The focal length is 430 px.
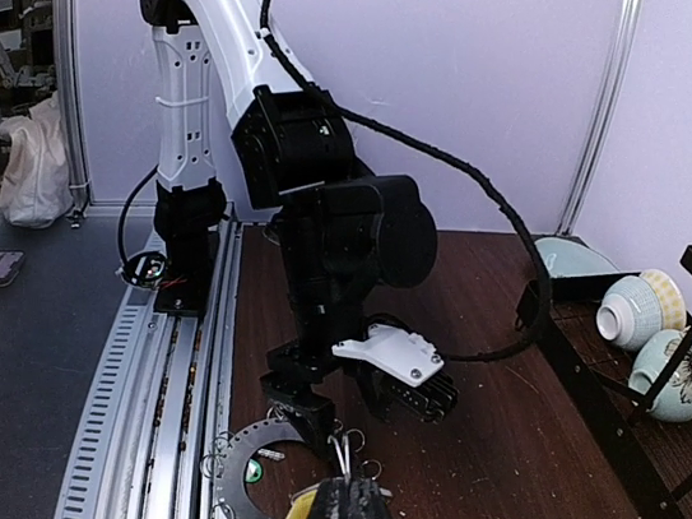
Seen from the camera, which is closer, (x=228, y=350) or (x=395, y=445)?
(x=395, y=445)

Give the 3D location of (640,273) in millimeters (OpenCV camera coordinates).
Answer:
(443, 20, 548)

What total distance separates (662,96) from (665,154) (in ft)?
0.367

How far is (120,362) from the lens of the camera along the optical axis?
440 millimetres

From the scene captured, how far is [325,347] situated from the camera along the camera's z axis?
1.059ft

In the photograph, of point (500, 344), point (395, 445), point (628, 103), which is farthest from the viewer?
point (628, 103)

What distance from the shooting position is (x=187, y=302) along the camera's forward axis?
526mm

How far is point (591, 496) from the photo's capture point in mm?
357

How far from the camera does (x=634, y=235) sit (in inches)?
27.75

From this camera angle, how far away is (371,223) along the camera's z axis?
25.4 centimetres

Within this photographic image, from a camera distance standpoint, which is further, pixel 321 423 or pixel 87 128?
pixel 87 128

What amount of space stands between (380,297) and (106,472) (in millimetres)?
414

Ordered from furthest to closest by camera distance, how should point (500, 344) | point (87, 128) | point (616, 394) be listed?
point (87, 128) > point (500, 344) > point (616, 394)

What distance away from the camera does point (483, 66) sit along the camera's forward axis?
698 mm

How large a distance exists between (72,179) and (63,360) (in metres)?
0.398

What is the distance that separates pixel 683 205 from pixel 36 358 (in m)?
0.985

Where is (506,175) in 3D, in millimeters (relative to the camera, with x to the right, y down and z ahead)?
(325, -171, 827)

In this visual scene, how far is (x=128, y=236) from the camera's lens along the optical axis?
0.656m

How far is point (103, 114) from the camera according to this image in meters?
0.641

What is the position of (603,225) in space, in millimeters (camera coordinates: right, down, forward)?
(538, -73, 794)

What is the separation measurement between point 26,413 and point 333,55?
2.179ft

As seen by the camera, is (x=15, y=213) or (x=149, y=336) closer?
(x=149, y=336)

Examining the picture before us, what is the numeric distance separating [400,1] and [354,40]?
0.332 feet
